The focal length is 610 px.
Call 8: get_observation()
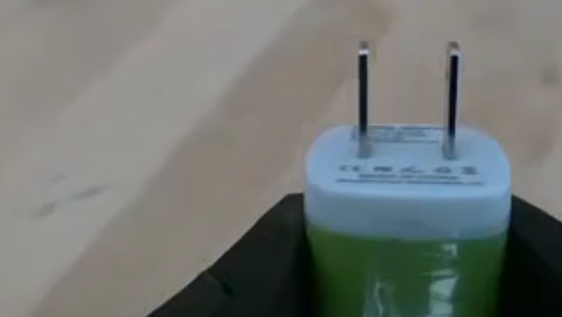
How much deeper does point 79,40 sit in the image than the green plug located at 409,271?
Approx. 198 millimetres
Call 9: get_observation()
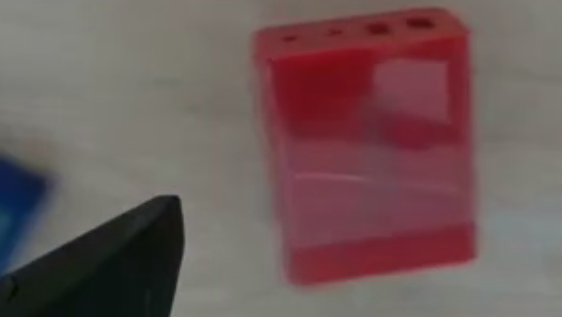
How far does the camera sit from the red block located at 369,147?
Approx. 124 millimetres
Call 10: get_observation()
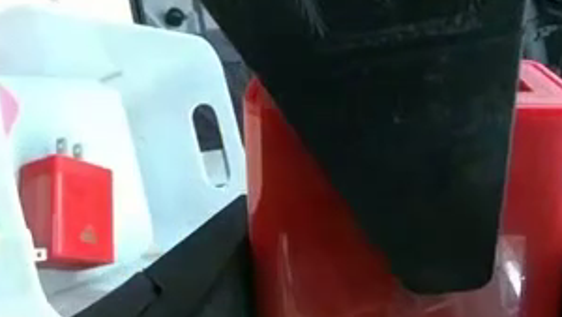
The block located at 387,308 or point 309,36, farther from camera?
The block located at 387,308
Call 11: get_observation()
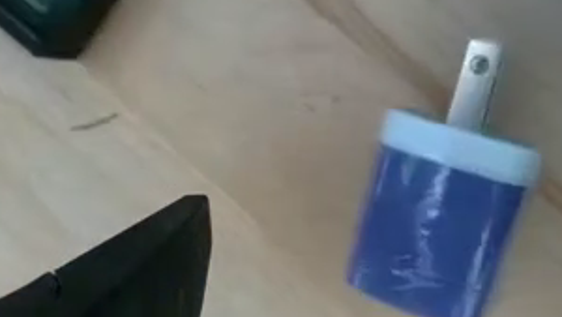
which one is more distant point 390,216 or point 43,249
Point 43,249
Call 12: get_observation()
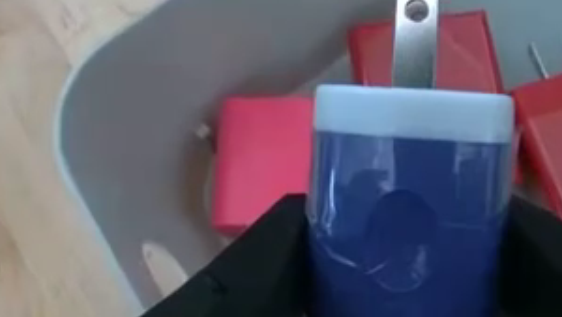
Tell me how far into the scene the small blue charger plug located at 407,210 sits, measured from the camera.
Approx. 80 millimetres
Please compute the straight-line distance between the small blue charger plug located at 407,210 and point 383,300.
Approx. 13 millimetres
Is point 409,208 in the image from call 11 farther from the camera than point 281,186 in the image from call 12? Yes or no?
No
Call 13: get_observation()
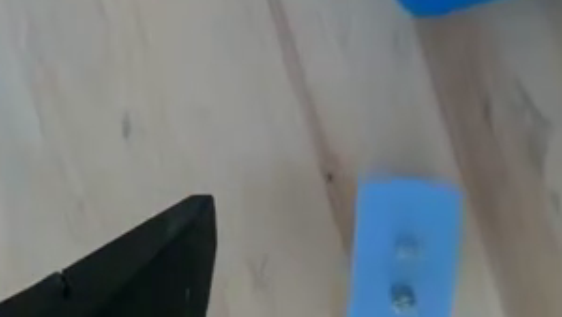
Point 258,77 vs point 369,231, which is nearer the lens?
Point 369,231
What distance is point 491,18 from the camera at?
Approx. 205 millimetres
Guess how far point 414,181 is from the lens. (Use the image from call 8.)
Approx. 86 millimetres
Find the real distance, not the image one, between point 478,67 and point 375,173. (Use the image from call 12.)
Approx. 111 millimetres
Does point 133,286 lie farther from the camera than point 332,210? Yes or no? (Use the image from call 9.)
No
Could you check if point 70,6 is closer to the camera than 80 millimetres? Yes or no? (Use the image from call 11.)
No
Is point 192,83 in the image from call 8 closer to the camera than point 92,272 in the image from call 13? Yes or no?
No
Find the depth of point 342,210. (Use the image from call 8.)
Approx. 85 millimetres
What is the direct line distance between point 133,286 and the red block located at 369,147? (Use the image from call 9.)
Approx. 56 millimetres
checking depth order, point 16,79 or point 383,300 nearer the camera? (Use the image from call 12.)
Point 383,300
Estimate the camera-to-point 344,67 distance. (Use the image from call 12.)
Approx. 209 millimetres
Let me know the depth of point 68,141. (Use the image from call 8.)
Approx. 273 millimetres
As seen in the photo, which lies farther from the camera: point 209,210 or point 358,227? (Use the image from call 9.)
Point 209,210
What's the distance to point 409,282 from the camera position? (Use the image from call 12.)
Approx. 81 millimetres
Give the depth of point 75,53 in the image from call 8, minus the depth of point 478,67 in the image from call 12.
104 millimetres
